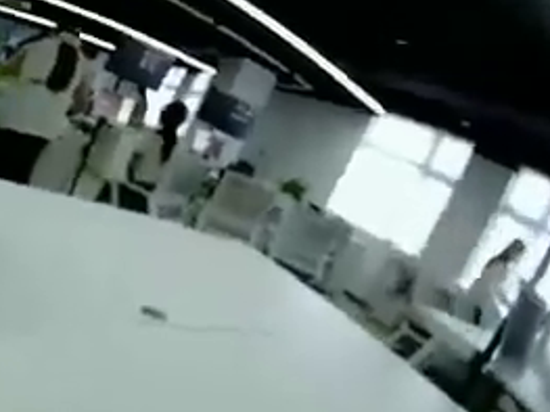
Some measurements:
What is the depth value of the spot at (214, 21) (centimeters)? Around 524 cm
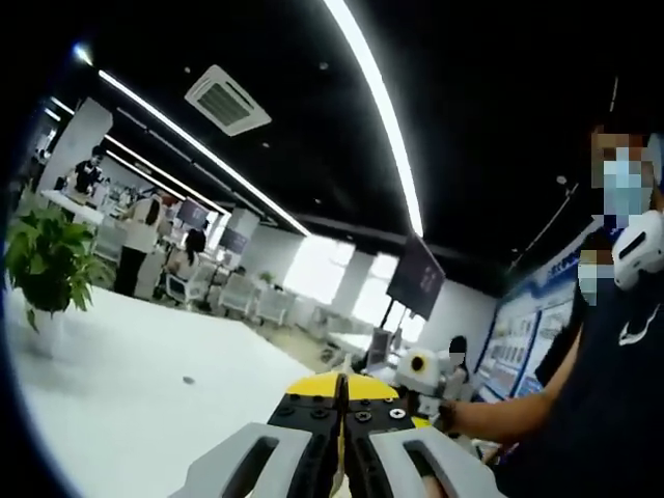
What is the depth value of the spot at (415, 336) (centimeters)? Around 413 cm
